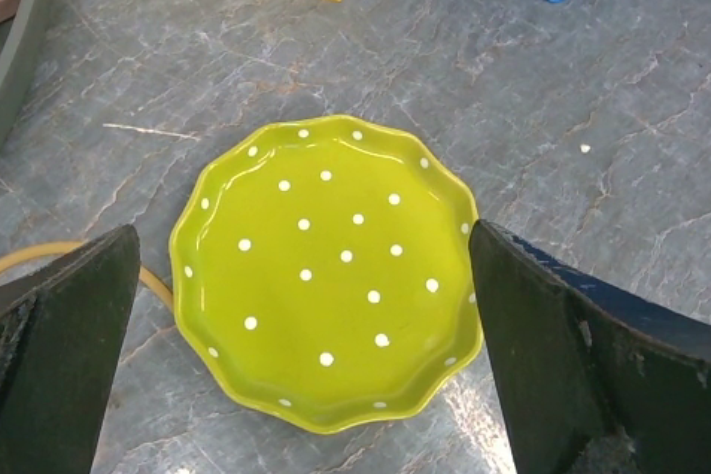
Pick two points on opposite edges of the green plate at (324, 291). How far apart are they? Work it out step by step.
Actual size ≈ 19.2 cm
Opposite edges: (319, 120), (331, 433)
Size in pixels = sqrt((331 - 319)^2 + (433 - 120)^2) = 313 px
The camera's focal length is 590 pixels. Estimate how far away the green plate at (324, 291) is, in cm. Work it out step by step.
Depth = focal length * actual size / size in pixels = 590 * 19.2 / 313 = 36.2 cm
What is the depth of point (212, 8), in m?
0.460
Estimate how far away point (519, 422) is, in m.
0.115
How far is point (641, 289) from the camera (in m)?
0.374
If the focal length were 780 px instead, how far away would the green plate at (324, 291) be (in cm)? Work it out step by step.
Depth = focal length * actual size / size in pixels = 780 * 19.2 / 313 = 47.8 cm
